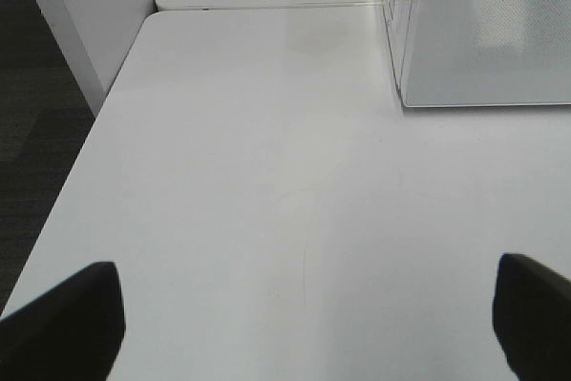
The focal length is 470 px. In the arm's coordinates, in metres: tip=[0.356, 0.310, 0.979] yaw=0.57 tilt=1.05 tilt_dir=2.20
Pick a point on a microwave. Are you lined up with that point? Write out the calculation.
Microwave: pixel (496, 40)
Going straight down, the gripper lands: below the image
Gap right in the image: about 0.175 m
Gap up in the image: about 0.333 m
Image right, in the arm's axes = (cos(yaw), sin(yaw)) = (cos(0.57), sin(0.57)) = (0.842, 0.540)
Image up, in the arm's axes = (-sin(yaw), cos(yaw)) = (-0.540, 0.842)
Move = gap right * image right + gap up * image up = 0.175 * (0.842, 0.540) + 0.333 * (-0.540, 0.842) = (-0.032, 0.375) m
New position = tip + move = (0.356, 0.310) + (-0.032, 0.375) = (0.324, 0.685) m
Distance to move = sqrt((-0.032)^2 + 0.375^2) = 0.376 m
Lined up (within 0.02 m)? 0.376 >= 0.02, so no
